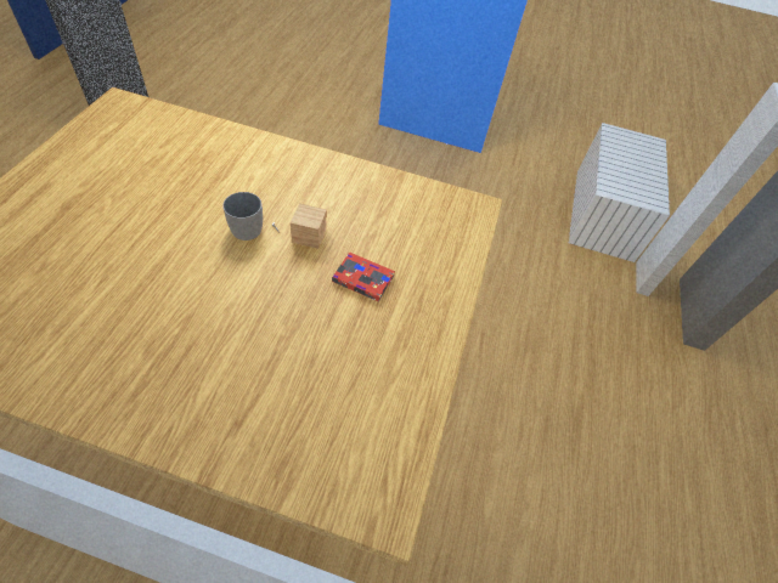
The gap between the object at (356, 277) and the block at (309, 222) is 6.2cm.
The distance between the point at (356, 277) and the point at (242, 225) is 23.6cm.
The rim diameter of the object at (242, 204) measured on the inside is 6.8cm.
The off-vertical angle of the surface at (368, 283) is 89 deg.
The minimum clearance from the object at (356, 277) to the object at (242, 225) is 17.7cm.
